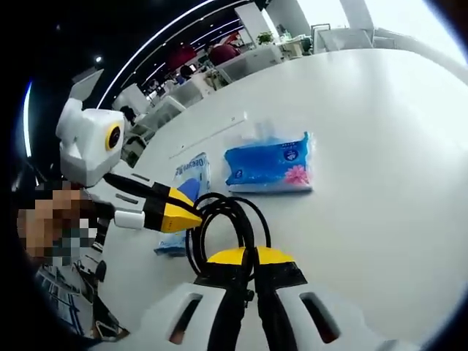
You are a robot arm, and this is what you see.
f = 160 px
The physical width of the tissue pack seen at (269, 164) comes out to 7.7cm.
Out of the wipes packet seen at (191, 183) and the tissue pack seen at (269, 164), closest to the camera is the tissue pack.
